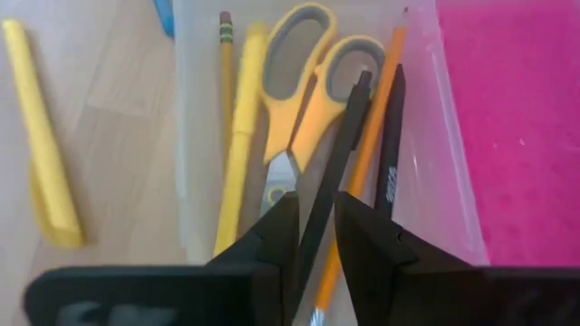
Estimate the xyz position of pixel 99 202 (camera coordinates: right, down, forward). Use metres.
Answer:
(-0.105, 0.023, 0.163)

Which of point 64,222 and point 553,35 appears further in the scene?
point 553,35

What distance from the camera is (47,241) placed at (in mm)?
157

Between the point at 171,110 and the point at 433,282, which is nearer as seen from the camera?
the point at 433,282

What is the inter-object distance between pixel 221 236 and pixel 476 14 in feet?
0.699

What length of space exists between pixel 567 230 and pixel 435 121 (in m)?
0.111

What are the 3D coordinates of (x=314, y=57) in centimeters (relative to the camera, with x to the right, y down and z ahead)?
(1.5, -6.0, 17.1)

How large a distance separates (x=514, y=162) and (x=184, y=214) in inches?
7.82

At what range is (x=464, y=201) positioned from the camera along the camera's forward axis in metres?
0.140

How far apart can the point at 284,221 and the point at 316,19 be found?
5.58 inches

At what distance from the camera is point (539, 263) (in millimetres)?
169

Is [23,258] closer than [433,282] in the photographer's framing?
No

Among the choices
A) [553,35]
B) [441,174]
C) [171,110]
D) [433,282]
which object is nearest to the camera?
[433,282]

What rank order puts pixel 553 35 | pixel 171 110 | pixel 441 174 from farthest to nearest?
pixel 553 35 → pixel 171 110 → pixel 441 174

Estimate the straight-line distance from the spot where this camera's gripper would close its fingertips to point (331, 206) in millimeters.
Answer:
50

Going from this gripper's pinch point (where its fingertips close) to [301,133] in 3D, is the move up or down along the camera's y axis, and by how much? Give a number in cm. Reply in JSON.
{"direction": "up", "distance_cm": 3.4}

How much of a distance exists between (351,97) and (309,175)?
49 mm

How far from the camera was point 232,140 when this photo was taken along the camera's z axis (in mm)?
157

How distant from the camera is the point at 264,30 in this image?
0.174m

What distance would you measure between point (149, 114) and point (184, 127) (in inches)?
0.88

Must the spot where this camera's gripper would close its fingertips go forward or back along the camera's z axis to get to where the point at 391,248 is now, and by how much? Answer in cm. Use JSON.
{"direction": "back", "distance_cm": 4.2}

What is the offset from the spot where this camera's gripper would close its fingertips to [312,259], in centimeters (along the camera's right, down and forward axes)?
(0.1, 3.2, 4.5)

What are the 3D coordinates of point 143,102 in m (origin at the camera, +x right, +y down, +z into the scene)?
(-0.086, -0.035, 0.174)

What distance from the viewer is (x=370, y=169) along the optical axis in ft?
0.544

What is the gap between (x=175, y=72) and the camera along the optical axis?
0.178 metres

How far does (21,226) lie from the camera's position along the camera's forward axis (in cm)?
15.8

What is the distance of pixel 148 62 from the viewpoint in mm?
178
